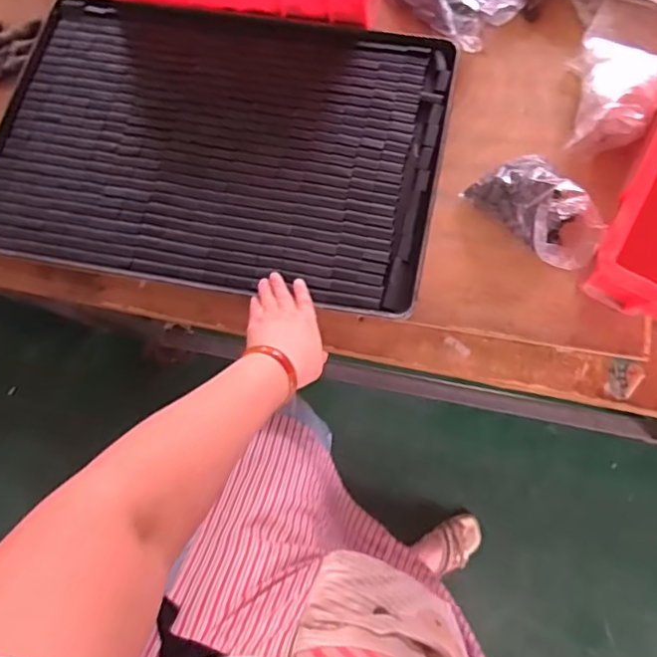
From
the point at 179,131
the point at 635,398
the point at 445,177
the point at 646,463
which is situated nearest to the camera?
the point at 635,398

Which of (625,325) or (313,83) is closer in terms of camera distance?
(625,325)

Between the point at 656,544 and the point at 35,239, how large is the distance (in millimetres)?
1319

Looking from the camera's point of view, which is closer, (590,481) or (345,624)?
(345,624)

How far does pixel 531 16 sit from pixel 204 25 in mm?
457

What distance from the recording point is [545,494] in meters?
1.290

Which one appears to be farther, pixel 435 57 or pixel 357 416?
pixel 357 416

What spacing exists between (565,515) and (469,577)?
0.264 meters

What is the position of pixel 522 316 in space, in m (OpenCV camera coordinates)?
(0.232, -0.015, 0.639)

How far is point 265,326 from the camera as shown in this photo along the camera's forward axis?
1.986ft

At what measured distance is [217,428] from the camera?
0.439 meters

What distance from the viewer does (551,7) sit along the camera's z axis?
698 millimetres

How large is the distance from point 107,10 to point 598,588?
1.444 meters

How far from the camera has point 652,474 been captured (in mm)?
1211

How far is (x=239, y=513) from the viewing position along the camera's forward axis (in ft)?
1.950

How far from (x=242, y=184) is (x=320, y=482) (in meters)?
0.388

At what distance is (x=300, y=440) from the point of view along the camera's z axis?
73.6 centimetres

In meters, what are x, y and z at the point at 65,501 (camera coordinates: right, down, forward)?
(-0.142, 0.093, 0.353)

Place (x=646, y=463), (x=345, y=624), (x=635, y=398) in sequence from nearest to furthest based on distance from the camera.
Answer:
(x=345, y=624) < (x=635, y=398) < (x=646, y=463)

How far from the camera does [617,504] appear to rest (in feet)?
4.043

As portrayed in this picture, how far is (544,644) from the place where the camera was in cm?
126.5

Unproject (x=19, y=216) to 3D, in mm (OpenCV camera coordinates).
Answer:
(-386, -149, 773)

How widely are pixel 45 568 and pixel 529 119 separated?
26.40 inches
